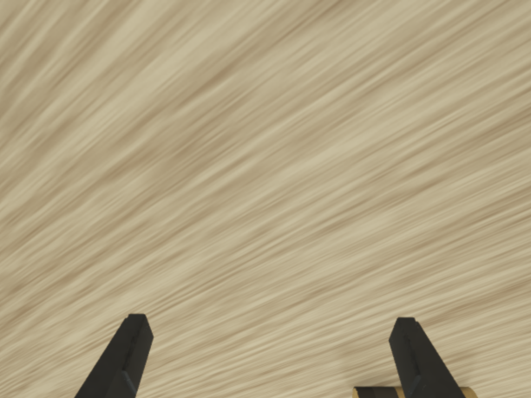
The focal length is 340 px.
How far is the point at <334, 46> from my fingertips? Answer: 9.1cm
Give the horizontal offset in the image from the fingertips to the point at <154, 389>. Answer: 6.8cm left
